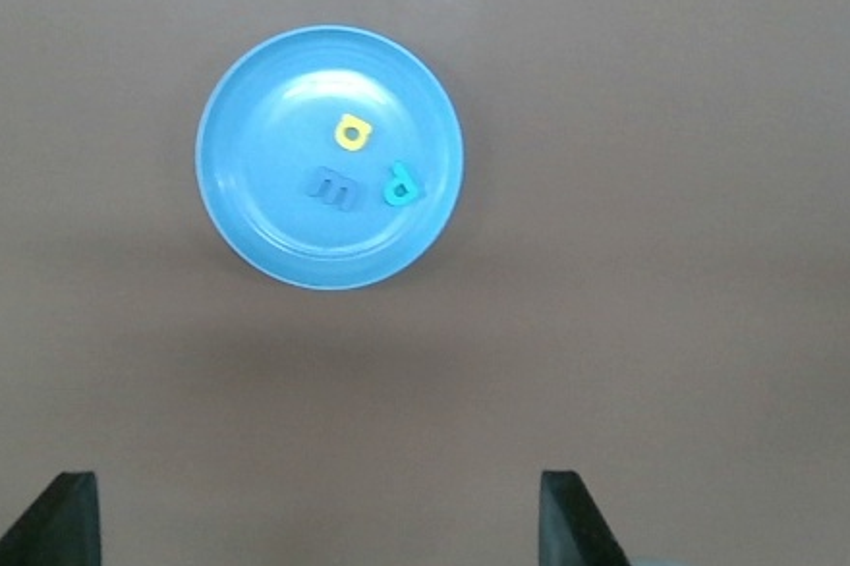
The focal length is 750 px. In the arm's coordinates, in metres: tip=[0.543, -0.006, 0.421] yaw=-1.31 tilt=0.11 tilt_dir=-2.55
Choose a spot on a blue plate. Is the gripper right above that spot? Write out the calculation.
Blue plate: at (331, 134)
Going straight down, the gripper lands at: (335, 182)
Offset right in the picture ≈ -0.003 m
Offset up in the picture ≈ 0.037 m
Picture right, in the arm's axes = (cos(yaw), sin(yaw)) = (cos(-1.31), sin(-1.31)) = (0.258, -0.966)
Picture up, in the arm's axes = (-sin(yaw), cos(yaw)) = (0.966, 0.258)
Move = offset right × picture right + offset up × picture up = -0.003 × (0.258, -0.966) + 0.037 × (0.966, 0.258) = (0.035, 0.012) m
Goal = tip + move = (0.543, -0.006) + (0.035, 0.012) = (0.578, 0.006) m
Distance to move = √(0.035² + 0.012²) = 0.037 m
Lined up (within 0.02 m)? 0.037 ≥ 0.02, so no
